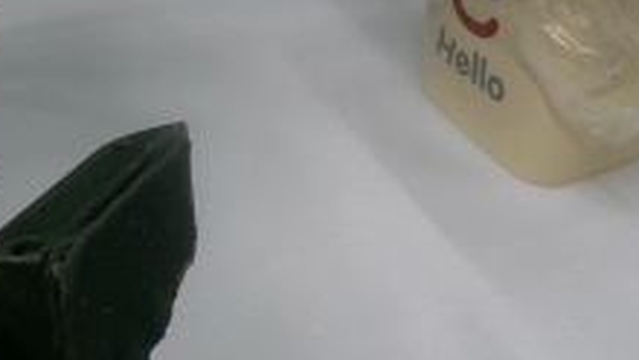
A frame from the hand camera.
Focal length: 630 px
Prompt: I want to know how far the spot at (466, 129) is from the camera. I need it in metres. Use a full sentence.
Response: From where the picture was taken, the spot at (466, 129) is about 0.404 m away.

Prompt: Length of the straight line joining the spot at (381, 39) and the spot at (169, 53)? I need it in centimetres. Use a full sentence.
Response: The straight-line distance between the spot at (381, 39) and the spot at (169, 53) is 16.6 cm.

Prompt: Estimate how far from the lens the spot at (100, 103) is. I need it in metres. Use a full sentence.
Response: The estimated depth of the spot at (100, 103) from the camera is 0.430 m.

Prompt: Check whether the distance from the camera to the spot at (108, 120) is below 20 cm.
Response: No.

